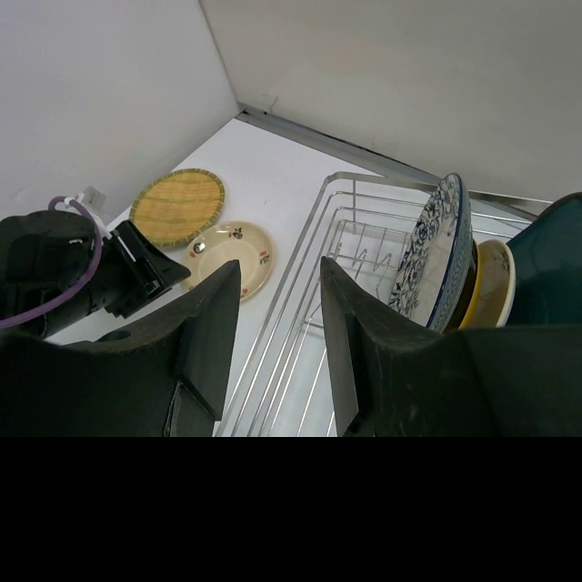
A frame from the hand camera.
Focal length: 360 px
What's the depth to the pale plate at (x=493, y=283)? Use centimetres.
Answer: 32.9 cm
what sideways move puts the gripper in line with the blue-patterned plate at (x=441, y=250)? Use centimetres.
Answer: 15.3 cm right
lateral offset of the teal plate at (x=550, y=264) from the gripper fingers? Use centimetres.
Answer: 23.8 cm right
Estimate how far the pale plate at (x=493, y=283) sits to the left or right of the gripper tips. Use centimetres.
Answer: 19.1 cm right
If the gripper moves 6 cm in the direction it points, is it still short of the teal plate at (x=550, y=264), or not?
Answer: yes
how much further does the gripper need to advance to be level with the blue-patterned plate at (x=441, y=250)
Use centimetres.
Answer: 12.4 cm
